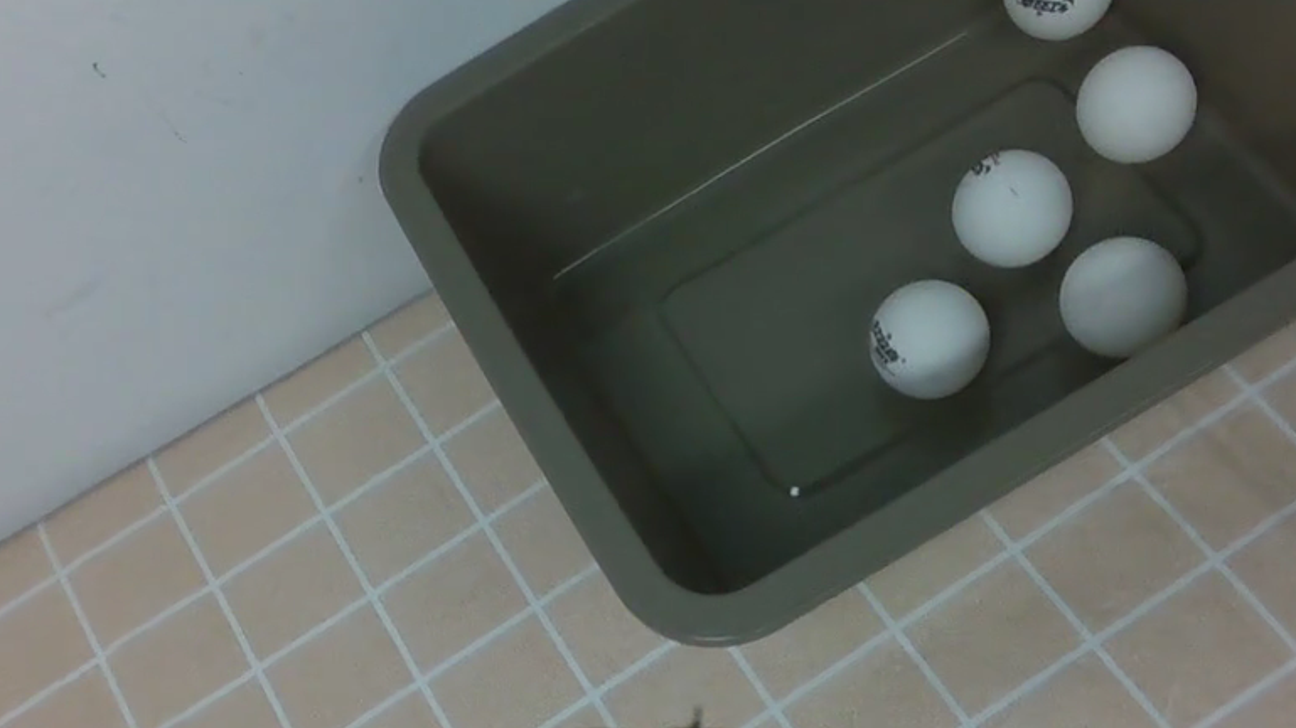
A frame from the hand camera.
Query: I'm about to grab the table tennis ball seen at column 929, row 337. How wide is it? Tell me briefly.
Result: Close to 40 mm.
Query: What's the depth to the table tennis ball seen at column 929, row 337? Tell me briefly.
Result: That's 507 mm.
